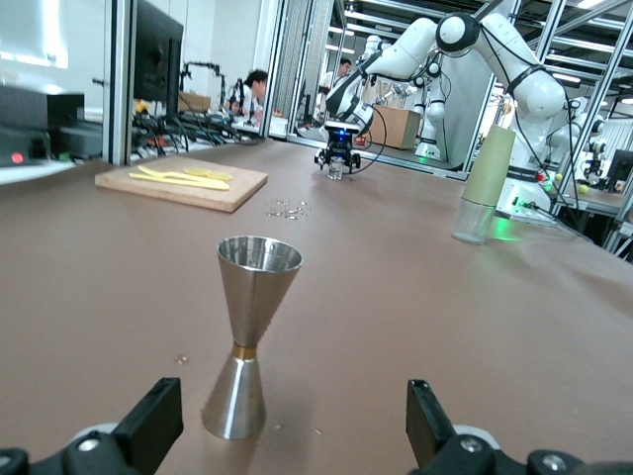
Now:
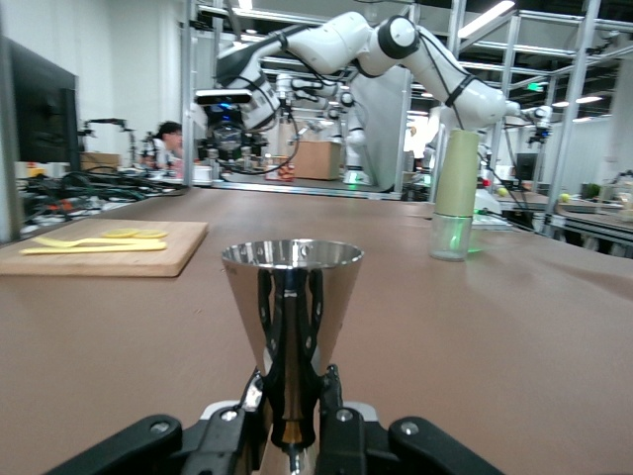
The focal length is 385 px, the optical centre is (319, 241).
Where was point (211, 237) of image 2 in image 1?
[268, 187]
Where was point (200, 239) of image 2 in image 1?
[258, 187]
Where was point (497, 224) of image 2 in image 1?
[541, 219]
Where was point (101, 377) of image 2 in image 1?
[171, 263]
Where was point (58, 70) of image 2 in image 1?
[170, 21]
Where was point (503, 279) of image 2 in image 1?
[503, 265]
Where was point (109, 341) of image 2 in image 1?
[178, 245]
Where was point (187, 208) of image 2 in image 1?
[256, 158]
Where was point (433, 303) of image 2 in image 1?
[424, 269]
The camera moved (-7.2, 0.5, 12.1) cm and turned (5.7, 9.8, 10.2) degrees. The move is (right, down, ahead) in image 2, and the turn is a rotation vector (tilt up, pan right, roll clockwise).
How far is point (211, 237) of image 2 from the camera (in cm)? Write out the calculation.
Same point in image 1: (268, 187)
Lens distortion: small
Without the rotation = (268, 187) rotated by (-5.7, -9.8, -10.2) degrees = (194, 240)
Disparity in x = 194 - 211 = -17 px
Pixels from centre = 194 - 319 = -125 px
Depth = (focal length * move right - pixels from centre * move ahead) / disparity = (385 * (-7.2) - (-125) * 12.1) / (-17) = (-2772 - (-1512.5)) / (-17) = -1259.5 / (-17) = 74.1 cm
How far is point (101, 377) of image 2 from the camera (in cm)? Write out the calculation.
Same point in image 1: (171, 263)
Lens distortion: small
Without the rotation = (171, 263) rotated by (-5.7, -9.8, -10.2) degrees = (97, 340)
Disparity in y = 340 - 377 = -37 px
Pixels from centre = 340 - 241 = 99 px
Depth = (focal length * move down - pixels from centre * move ahead) / disparity = (385 * 0.5 - 99 * 12.1) / (-37) = (192.5 - 1197.9) / (-37) = -1005.4 / (-37) = 27.2 cm
